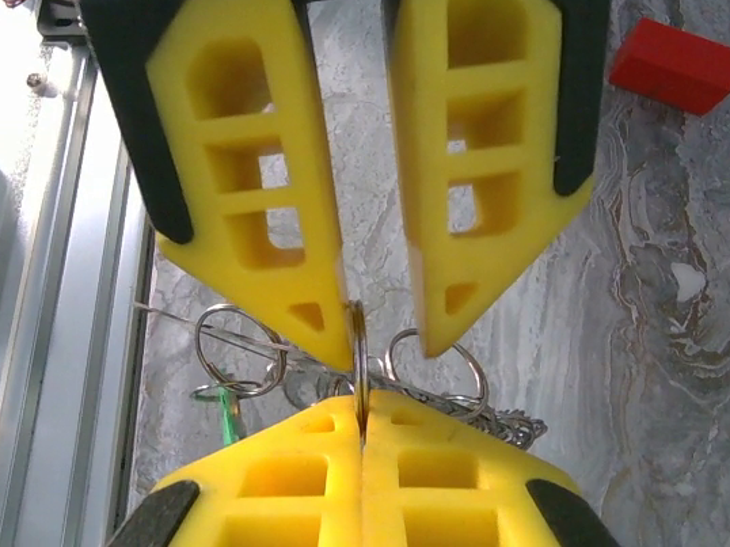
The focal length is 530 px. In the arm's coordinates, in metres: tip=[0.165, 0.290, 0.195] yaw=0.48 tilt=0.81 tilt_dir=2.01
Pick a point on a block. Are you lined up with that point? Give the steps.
Block: pixel (666, 64)
Going straight down, the gripper lands at: (345, 424)
Offset right in the picture ≈ 0.183 m
Offset up in the picture ≈ 0.189 m
Picture right, in the arm's axes = (cos(yaw), sin(yaw)) = (cos(0.48), sin(0.48)) = (0.887, 0.462)
Picture up, in the arm's axes = (-sin(yaw), cos(yaw)) = (-0.462, 0.887)
Move = offset right × picture right + offset up × picture up = 0.183 × (0.887, 0.462) + 0.189 × (-0.462, 0.887) = (0.075, 0.252) m
Target = tip + move = (0.165, 0.290) + (0.075, 0.252) = (0.240, 0.542) m
Length of the move = √(0.075² + 0.252²) = 0.263 m
Lined up (within 0.02 m)? 0.263 ≥ 0.02, so no
